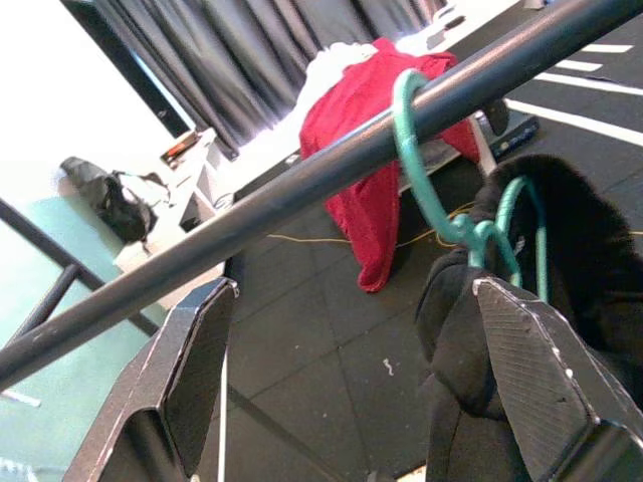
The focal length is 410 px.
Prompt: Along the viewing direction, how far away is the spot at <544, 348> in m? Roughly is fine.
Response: About 0.08 m

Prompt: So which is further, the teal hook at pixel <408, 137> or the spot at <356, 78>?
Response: The spot at <356, 78>

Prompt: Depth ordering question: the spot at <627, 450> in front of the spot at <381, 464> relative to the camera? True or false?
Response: True

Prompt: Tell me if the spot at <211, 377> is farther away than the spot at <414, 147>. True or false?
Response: False

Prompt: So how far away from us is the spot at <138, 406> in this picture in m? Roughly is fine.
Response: About 0.07 m

